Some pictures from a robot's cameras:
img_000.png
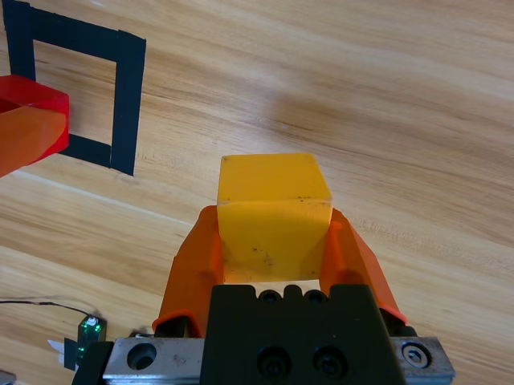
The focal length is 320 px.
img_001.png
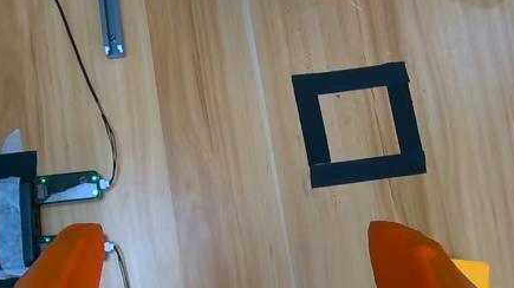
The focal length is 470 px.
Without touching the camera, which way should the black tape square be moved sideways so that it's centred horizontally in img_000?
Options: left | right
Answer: right
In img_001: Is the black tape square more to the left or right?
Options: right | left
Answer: right
